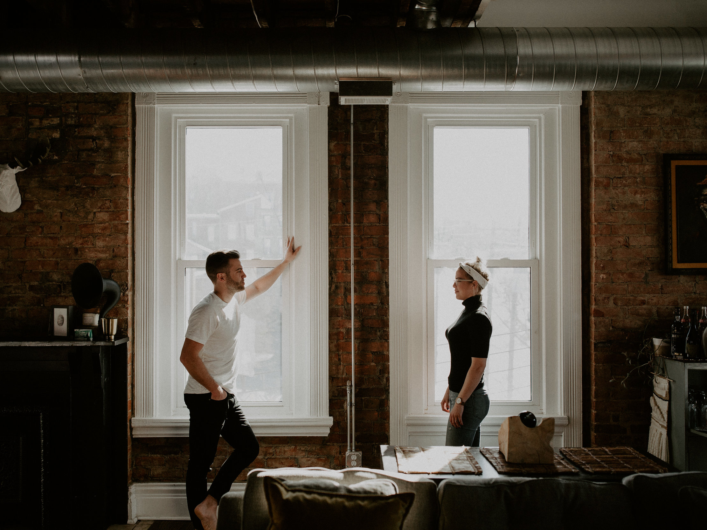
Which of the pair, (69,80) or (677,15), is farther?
(677,15)

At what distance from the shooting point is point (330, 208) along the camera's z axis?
3.63m

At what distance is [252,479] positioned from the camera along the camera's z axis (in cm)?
196

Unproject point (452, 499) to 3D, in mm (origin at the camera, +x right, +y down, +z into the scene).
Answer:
(365, 866, 1893)

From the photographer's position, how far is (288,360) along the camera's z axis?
369cm

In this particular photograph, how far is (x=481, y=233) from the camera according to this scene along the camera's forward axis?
3763 mm

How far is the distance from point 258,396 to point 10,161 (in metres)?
2.37

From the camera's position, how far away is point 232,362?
3158 millimetres

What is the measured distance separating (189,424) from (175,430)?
133mm

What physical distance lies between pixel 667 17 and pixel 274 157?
118 inches

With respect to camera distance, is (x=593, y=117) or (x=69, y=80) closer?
(x=69, y=80)

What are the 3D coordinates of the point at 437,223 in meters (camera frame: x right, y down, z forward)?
(0.62, -0.30, 3.77)

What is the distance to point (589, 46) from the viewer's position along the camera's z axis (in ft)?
9.63

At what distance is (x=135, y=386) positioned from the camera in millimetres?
3597

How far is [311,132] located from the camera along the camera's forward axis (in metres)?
3.64

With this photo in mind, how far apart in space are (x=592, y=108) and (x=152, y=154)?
10.2 ft

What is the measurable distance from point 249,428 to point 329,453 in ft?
2.33

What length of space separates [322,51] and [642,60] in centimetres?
183

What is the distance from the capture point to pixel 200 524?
301cm

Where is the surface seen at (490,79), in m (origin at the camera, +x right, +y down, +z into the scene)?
(0.80, -1.08, 3.00)

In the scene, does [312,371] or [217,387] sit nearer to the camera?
[217,387]
